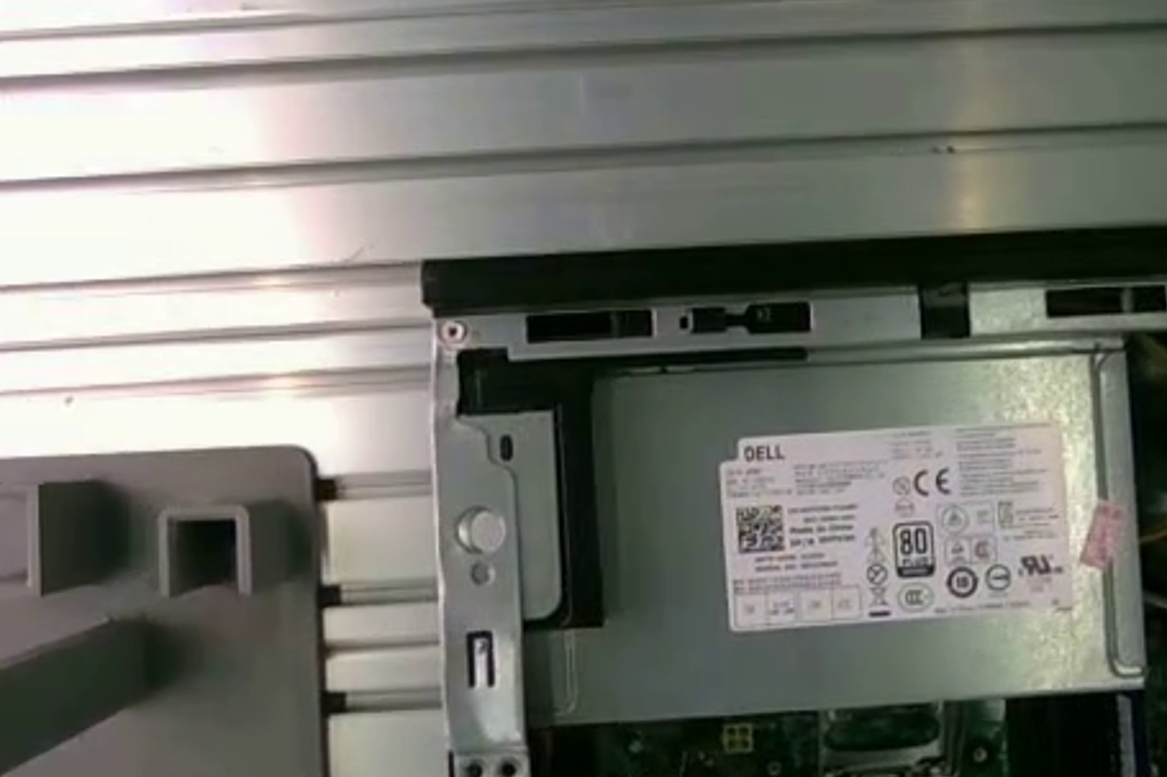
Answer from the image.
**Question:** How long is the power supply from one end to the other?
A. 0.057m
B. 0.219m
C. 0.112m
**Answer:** C

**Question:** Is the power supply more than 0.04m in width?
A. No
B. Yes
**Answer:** B

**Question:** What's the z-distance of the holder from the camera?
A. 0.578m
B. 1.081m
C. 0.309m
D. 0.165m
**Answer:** C

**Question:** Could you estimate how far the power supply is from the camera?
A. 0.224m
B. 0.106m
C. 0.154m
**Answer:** A

